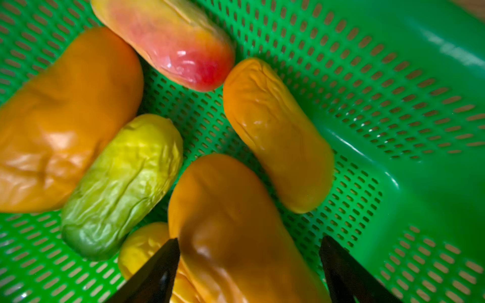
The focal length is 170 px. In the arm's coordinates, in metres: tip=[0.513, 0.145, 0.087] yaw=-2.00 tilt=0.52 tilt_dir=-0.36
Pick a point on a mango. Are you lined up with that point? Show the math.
Mango: pixel (169, 30)
Spot straight below the gripper: (246, 246)
Error right in the picture ≈ -0.053 m
Error up in the picture ≈ 0.125 m
Picture right, in the arm's axes = (cos(yaw), sin(yaw)) = (cos(-2.00), sin(-2.00)) = (-0.416, -0.909)
Picture up, in the arm's axes = (-sin(yaw), cos(yaw)) = (0.909, -0.416)
Move = error right * picture right + error up * picture up = -0.053 * (-0.416, -0.909) + 0.125 * (0.909, -0.416) = (0.136, -0.004) m
Target = tip + move = (0.513, 0.145) + (0.136, -0.004) = (0.649, 0.141) m
Length of the move = sqrt(0.136^2 + (-0.004)^2) = 0.136 m
Lined up (within 0.02 m)? 0.136 >= 0.02, so no
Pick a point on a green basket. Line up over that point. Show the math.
Green basket: pixel (379, 65)
Spot straight below the gripper: (246, 246)
Error right in the picture ≈ 0.075 m
Error up in the picture ≈ 0.096 m
Picture right, in the arm's axes = (cos(yaw), sin(yaw)) = (cos(-2.00), sin(-2.00)) = (-0.416, -0.909)
Picture up, in the arm's axes = (-sin(yaw), cos(yaw)) = (0.909, -0.416)
Move = error right * picture right + error up * picture up = 0.075 * (-0.416, -0.909) + 0.096 * (0.909, -0.416) = (0.056, -0.108) m
Target = tip + move = (0.513, 0.145) + (0.056, -0.108) = (0.569, 0.037) m
Length of the move = sqrt(0.056^2 + (-0.108)^2) = 0.122 m
Already lined up (within 0.02 m)? 0.122 >= 0.02, so no
